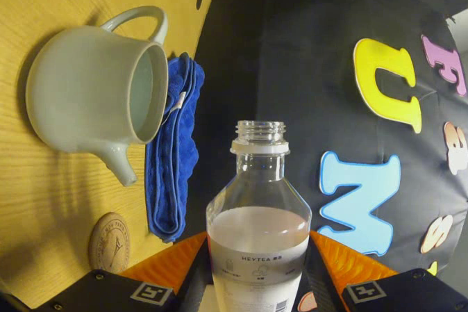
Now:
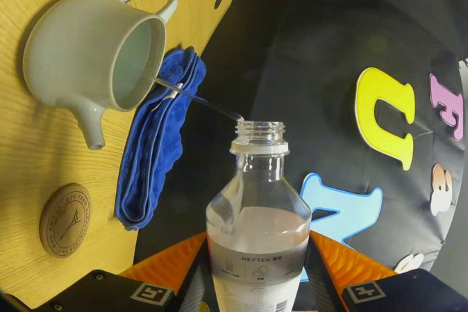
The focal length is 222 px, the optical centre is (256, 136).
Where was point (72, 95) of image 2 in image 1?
[92, 140]
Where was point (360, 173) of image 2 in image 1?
[374, 143]
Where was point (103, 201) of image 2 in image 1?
[137, 221]
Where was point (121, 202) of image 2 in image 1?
[153, 217]
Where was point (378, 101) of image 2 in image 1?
[377, 70]
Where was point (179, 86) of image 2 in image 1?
[183, 95]
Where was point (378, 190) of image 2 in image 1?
[394, 157]
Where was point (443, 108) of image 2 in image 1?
[441, 67]
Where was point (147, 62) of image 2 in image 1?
[153, 88]
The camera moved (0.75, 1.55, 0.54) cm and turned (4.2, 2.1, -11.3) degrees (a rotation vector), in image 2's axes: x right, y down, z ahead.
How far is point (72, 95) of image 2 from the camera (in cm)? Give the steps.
In image 1: (92, 140)
Lens distortion: too large to triangulate
Estimated depth ≈ 8.0 cm
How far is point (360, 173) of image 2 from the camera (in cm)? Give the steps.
In image 1: (374, 143)
Lens distortion: too large to triangulate
Estimated depth ≈ 59.6 cm
